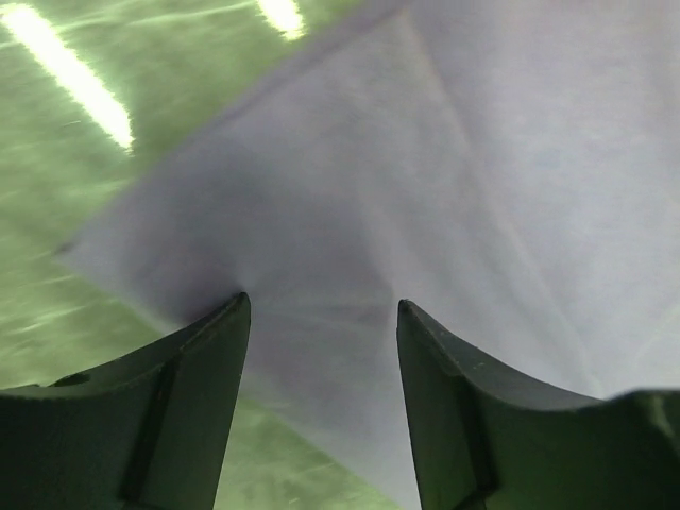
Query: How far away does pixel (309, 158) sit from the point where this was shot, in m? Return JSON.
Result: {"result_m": 0.138}
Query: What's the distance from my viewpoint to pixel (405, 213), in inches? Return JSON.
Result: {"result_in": 6.1}
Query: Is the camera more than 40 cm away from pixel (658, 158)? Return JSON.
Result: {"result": false}
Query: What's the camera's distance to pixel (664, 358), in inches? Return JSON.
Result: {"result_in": 9.3}
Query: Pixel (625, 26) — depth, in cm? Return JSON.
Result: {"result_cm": 14.5}
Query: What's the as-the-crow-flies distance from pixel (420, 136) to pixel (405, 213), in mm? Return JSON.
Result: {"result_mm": 28}
